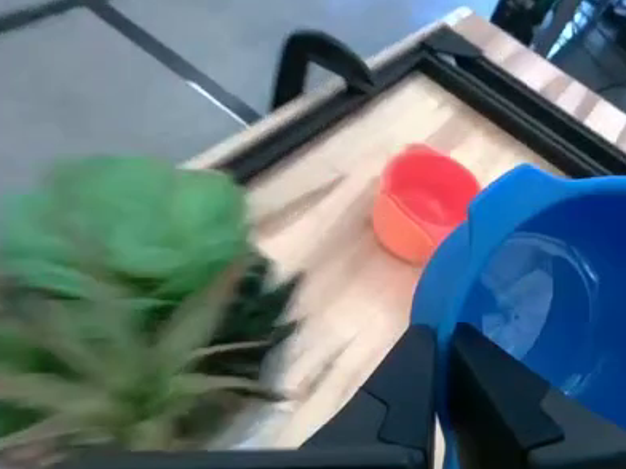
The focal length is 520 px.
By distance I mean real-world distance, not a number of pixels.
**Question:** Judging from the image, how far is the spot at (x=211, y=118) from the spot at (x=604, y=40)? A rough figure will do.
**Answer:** About 2.0 m

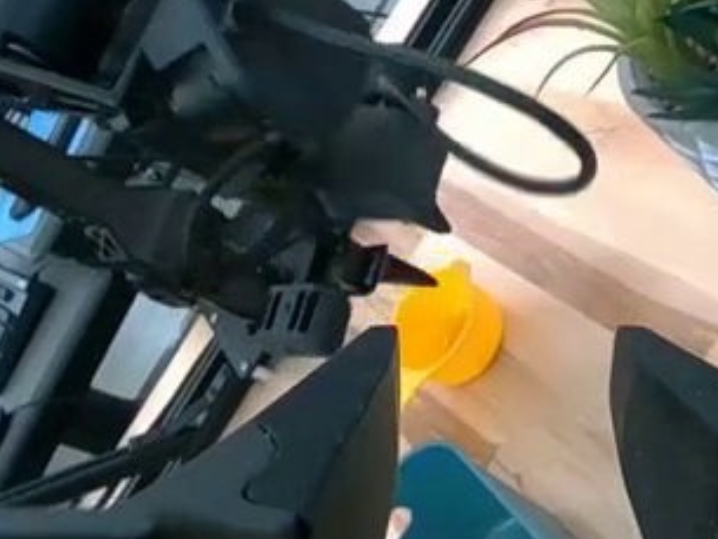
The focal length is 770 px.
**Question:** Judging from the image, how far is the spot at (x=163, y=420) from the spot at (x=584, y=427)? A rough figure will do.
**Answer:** About 0.5 m

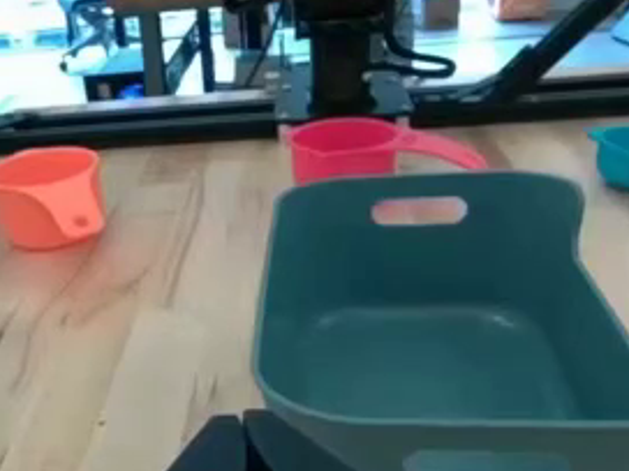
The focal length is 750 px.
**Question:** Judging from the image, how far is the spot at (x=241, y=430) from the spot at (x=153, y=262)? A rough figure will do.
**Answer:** About 0.4 m

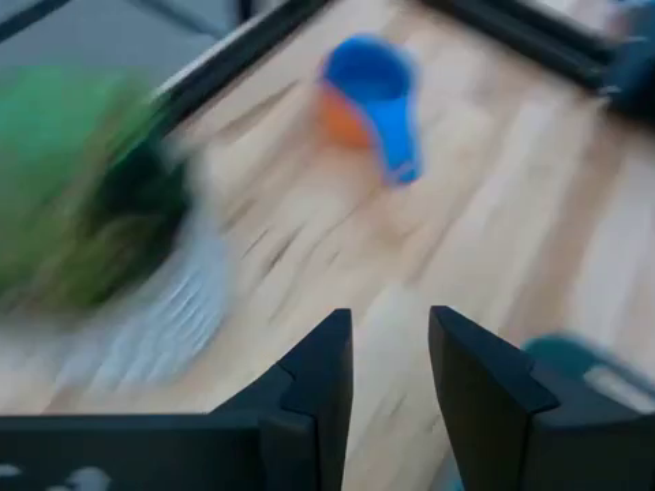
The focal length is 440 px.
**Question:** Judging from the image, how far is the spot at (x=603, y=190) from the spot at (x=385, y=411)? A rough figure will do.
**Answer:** About 0.3 m

